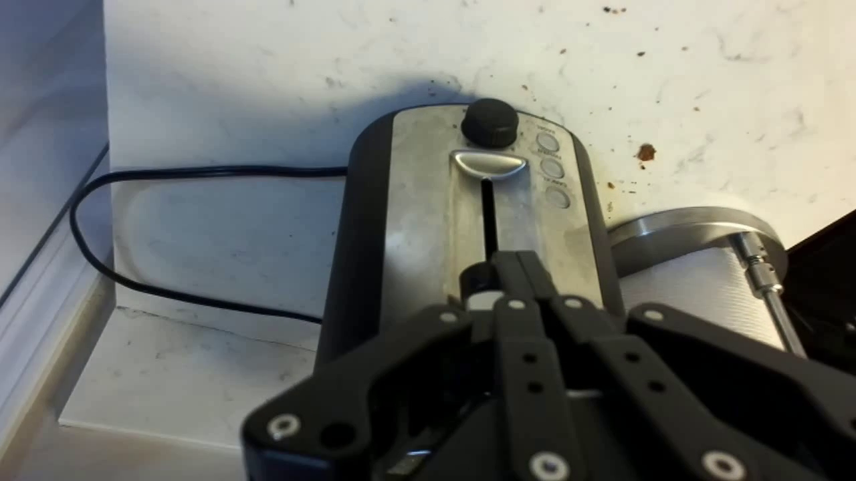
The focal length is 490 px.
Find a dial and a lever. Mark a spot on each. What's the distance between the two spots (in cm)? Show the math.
Dial: pixel (490, 123), depth ≈ 23.4 cm
Lever: pixel (489, 165), depth ≈ 23.2 cm
Offset in the image plane ≈ 2.0 cm
Depth offset = 23.4 - 23.2 = 0.2 cm
Distance = √(offset in the image plane² + depth offset²) = √(2.0² + 0.2²) = 2.0 cm
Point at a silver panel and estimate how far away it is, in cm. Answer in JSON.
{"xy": [422, 234], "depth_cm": 20.1}
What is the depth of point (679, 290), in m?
0.343
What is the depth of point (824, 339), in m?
0.918
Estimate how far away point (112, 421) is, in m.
0.414
